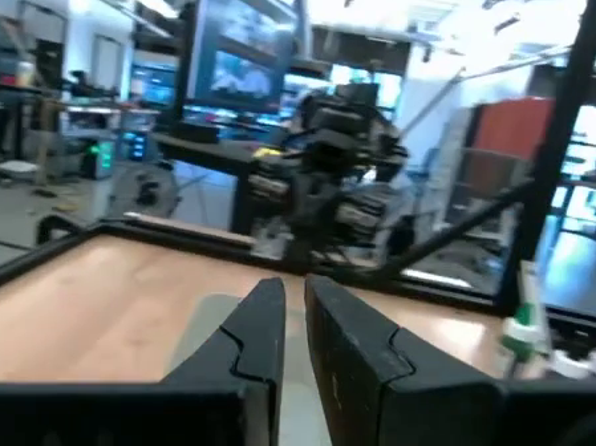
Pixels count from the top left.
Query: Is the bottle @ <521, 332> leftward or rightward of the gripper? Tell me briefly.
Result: Should be right.
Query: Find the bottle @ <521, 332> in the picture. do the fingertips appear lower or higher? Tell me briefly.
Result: In the picture, the fingertips appear higher than the bottle @ <521, 332>.
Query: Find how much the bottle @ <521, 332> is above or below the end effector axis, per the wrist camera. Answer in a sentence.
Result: You need 212 millimeters down.
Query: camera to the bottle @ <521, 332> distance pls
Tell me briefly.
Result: Close to 442 millimeters.
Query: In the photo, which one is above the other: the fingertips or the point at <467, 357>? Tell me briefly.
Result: In the photo, the fingertips are above the point at <467, 357>.
